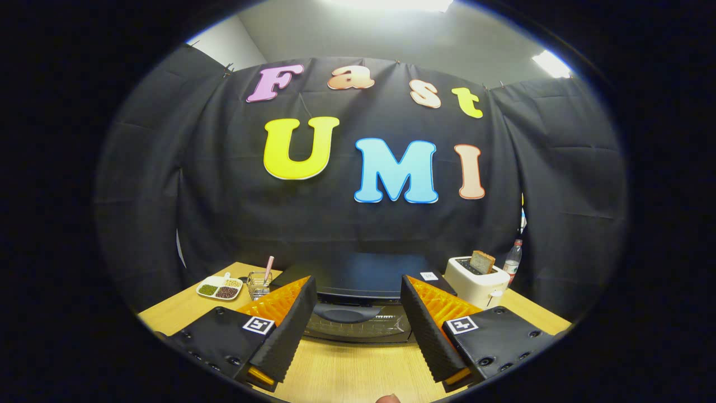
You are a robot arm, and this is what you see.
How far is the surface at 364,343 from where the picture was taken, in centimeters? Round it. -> 27 cm
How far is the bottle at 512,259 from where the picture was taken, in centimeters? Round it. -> 44 cm
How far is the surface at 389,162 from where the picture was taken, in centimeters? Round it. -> 72 cm
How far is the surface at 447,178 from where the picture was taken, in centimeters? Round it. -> 75 cm
